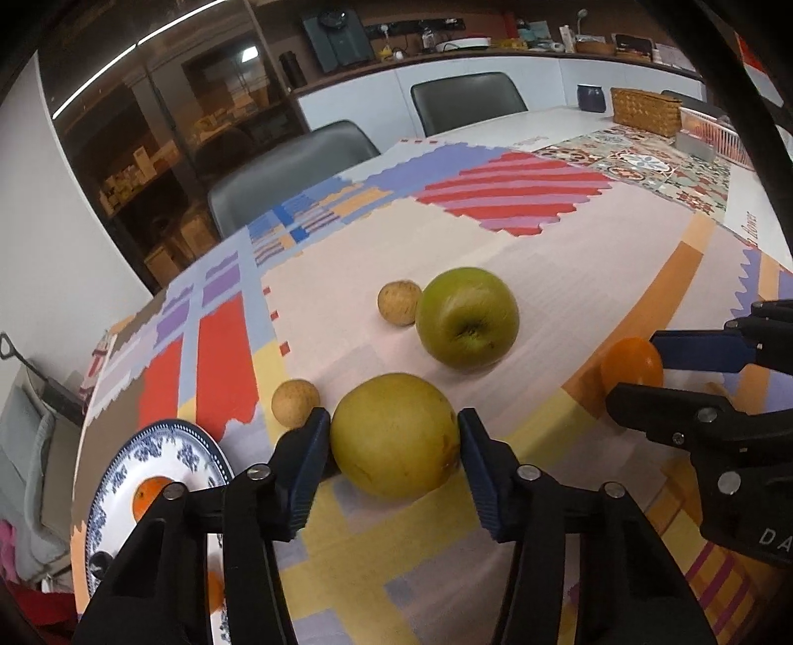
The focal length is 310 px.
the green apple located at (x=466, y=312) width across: 4.6cm
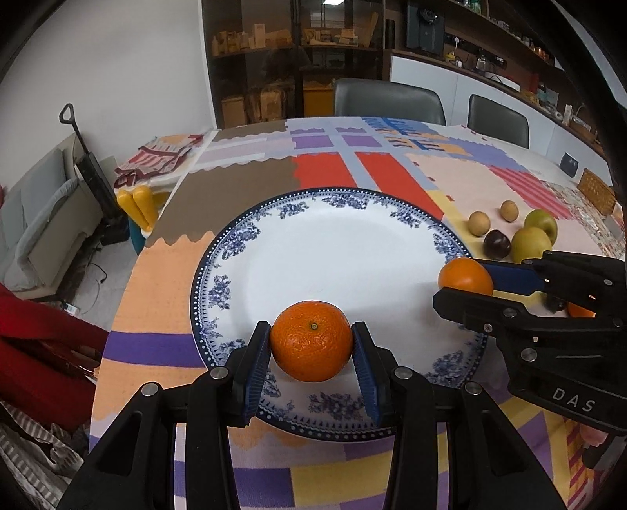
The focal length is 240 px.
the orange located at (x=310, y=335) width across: 3.7cm
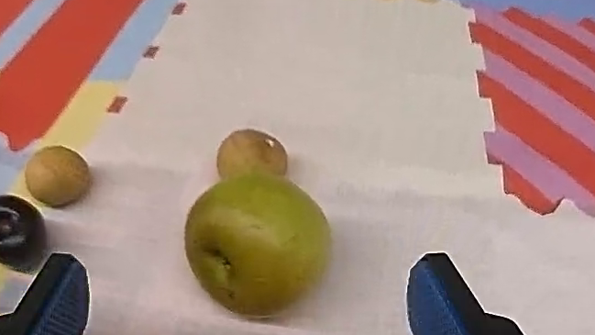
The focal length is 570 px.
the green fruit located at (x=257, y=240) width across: 4.6cm
